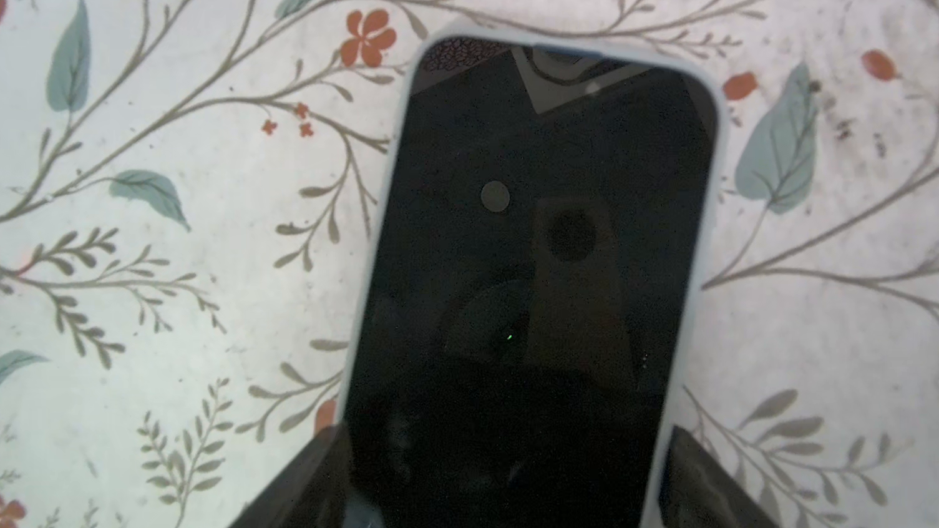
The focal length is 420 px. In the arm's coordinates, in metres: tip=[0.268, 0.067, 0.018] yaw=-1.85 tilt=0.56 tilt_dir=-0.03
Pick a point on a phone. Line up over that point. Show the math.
Phone: at (519, 342)
Spot straight below the gripper: (502, 448)
Gap right in the image ~ 0.005 m
Gap up in the image ~ 0.022 m
Image right, in the arm's axes = (cos(yaw), sin(yaw)) = (cos(-1.85), sin(-1.85)) = (-0.276, -0.961)
Image up, in the arm's axes = (-sin(yaw), cos(yaw)) = (0.961, -0.276)
Move = gap right * image right + gap up * image up = 0.005 * (-0.276, -0.961) + 0.022 * (0.961, -0.276) = (0.020, -0.011) m
New position = tip + move = (0.268, 0.067) + (0.020, -0.011) = (0.288, 0.056) m
Distance to move = sqrt(0.020**2 + (-0.011)**2) = 0.023 m
Already lined up (within 0.02 m)? 0.023 >= 0.02, so no
